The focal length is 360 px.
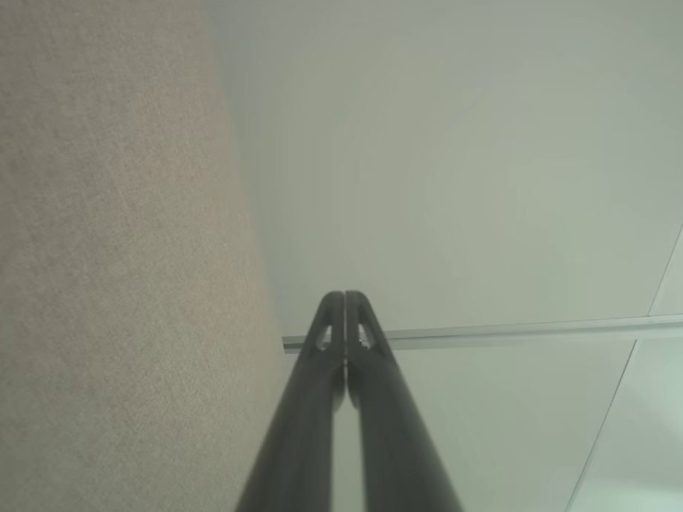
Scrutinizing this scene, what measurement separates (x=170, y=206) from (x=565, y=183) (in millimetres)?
540

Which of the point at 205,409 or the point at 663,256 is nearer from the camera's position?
the point at 205,409

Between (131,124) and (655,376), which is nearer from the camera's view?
(131,124)

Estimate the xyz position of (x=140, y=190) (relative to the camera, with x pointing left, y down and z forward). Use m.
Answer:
(0.118, -0.038, 0.216)

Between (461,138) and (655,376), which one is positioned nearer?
(461,138)

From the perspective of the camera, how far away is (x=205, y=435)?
26.9cm

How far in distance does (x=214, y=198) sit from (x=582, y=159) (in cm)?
51.1

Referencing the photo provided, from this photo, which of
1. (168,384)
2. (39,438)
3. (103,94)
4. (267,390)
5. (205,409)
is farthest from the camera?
(267,390)

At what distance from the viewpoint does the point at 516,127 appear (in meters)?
0.528

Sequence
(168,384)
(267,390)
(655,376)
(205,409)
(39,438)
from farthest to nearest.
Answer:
1. (655,376)
2. (267,390)
3. (205,409)
4. (168,384)
5. (39,438)

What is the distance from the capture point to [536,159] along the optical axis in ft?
1.731

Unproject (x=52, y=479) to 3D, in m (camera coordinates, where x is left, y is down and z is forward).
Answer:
(0.122, 0.095, 0.145)

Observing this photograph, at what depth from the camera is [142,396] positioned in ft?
0.655

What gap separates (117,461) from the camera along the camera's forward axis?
0.179m

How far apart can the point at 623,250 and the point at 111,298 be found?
2.259 feet

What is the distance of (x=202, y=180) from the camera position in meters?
0.310

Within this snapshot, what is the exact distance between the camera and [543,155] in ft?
1.723

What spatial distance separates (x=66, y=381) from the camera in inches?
6.12

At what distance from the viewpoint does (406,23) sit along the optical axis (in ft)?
1.682

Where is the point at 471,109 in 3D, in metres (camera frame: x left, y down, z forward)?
(-0.193, -0.215, 0.536)

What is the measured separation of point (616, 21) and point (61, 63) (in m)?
0.622

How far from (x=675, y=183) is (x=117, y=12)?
0.698 m

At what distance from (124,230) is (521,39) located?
0.541 metres
